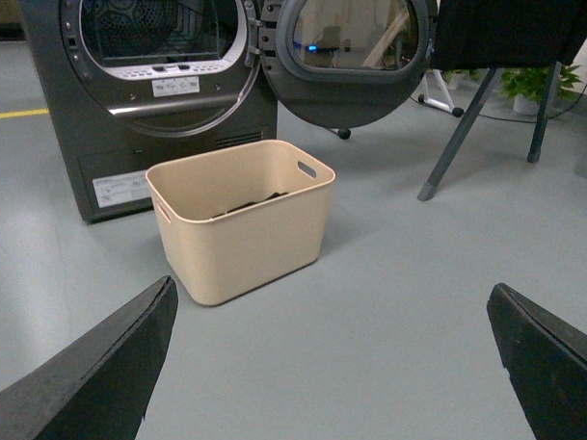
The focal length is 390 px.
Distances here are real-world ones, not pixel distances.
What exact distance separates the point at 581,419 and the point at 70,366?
0.095m

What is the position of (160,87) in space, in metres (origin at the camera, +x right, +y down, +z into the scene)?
(-0.336, -0.336, 0.968)

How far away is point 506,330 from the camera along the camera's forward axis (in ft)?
0.304

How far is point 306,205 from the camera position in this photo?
2.755 feet

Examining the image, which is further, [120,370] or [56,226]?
[56,226]

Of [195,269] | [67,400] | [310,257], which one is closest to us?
[67,400]

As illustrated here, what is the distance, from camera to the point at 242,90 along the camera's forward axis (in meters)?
1.051

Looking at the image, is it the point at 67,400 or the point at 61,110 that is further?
the point at 61,110

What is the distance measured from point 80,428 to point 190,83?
3.393ft

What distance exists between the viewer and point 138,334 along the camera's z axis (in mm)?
80

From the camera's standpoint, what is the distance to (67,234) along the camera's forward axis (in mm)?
1029

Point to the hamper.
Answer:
(247,245)

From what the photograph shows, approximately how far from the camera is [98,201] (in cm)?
101.8

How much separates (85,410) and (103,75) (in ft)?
3.323

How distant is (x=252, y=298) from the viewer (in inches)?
34.40

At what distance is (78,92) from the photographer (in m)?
0.893

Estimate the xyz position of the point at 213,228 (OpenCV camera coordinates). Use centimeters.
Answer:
(-15.0, 1.6, 72.2)

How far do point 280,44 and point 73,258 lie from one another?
29.58 inches
